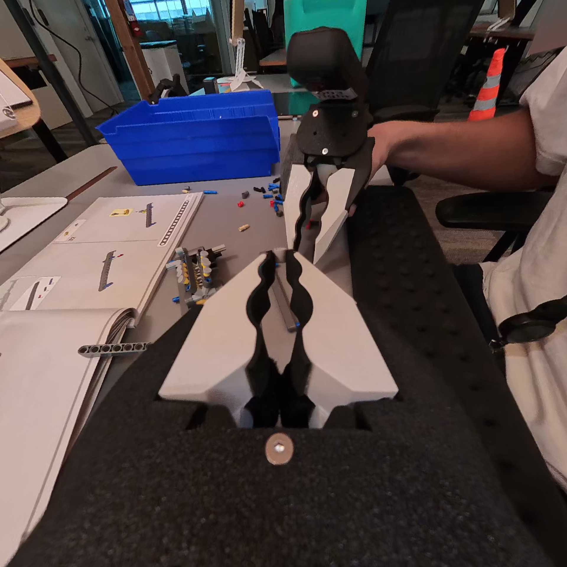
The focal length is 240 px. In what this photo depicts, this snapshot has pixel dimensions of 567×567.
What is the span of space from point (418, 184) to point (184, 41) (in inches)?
226.16

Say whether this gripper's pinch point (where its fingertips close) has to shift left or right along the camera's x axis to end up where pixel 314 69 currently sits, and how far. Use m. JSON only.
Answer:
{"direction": "right", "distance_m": 0.022}

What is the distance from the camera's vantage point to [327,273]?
27.3 cm

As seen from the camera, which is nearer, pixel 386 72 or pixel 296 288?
pixel 296 288

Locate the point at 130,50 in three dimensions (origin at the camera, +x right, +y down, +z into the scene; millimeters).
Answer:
(-2032, -3107, 3170)

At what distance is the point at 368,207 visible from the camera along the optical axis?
32.8cm

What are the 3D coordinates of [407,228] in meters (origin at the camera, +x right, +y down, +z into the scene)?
(0.150, -0.067, 0.288)

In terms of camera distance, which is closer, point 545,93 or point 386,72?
point 545,93

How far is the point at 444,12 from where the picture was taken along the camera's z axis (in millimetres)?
816

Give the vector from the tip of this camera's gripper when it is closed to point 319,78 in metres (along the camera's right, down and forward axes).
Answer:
(0.027, -0.140, 0.026)

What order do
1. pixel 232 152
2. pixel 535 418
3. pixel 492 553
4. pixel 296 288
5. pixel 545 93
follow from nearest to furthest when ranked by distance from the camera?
pixel 492 553 < pixel 296 288 < pixel 535 418 < pixel 545 93 < pixel 232 152

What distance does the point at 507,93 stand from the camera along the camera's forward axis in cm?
308.1

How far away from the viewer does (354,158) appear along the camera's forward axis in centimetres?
23.7

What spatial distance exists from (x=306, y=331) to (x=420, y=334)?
0.495 ft

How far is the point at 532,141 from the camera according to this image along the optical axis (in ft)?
0.961

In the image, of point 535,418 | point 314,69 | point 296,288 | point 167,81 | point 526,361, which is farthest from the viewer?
point 167,81

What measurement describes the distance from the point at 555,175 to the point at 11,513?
604mm

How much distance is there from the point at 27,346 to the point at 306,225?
30.7 cm

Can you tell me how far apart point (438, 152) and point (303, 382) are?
0.326 metres

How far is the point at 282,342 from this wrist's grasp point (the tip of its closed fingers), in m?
0.094

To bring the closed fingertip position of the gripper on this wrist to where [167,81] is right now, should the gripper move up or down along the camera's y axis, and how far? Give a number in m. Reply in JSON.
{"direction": "up", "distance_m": 0.551}

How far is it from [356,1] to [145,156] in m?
1.069

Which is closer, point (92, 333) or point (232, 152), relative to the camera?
point (92, 333)

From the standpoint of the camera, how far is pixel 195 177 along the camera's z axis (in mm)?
452

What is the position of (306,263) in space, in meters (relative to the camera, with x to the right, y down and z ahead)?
(0.012, -0.010, 0.122)

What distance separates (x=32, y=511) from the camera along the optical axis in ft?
0.469

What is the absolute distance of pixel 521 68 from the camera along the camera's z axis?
2.958 m
